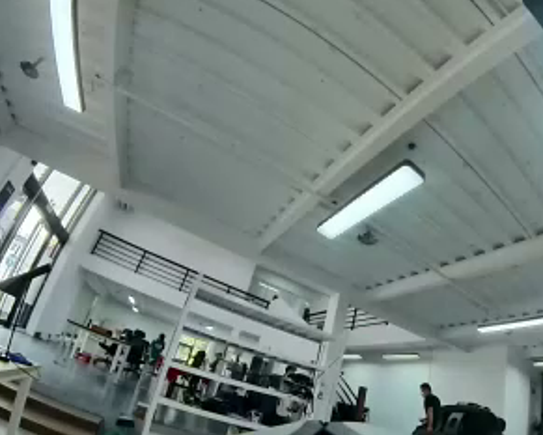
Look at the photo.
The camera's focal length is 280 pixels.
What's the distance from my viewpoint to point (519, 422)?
272.5 cm
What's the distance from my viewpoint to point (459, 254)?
266.5 cm
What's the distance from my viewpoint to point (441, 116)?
166.9 cm
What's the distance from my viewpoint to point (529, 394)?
299.4 cm
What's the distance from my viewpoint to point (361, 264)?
352.7 cm
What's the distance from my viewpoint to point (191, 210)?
363.2 cm
